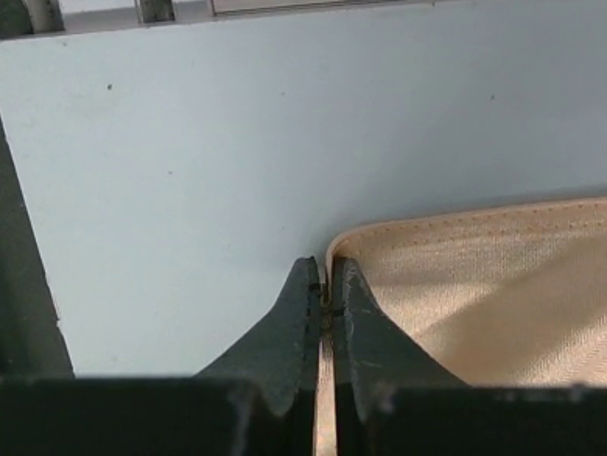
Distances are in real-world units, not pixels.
dist the spot at pixel column 282, row 112 to the spot at pixel column 14, row 153? Tell me briefly. -> Roughly 6.9 cm in a straight line.
Estimate the camera's range to the spot at pixel column 601, row 142. Tell me briefly. -> Roughly 13.3 cm from the viewpoint.
how far away is the spot at pixel column 165, row 299 from the camera in this shot
Tell me briefly. -> Maybe 16.5 cm.
Out of the spot at pixel column 385, row 301 and the spot at pixel column 313, row 343, which is closer in? Answer in a sentence. -> That would be the spot at pixel column 313, row 343.
farther from camera: the spot at pixel column 282, row 112 than the spot at pixel column 105, row 268? -> No
depth from camera for the spot at pixel column 14, row 153
Answer in a sentence. -> I'd estimate 15.4 cm.
The spot at pixel column 105, row 268 to the spot at pixel column 165, row 299, how far? Tell me briefly. -> About 1.8 cm apart.
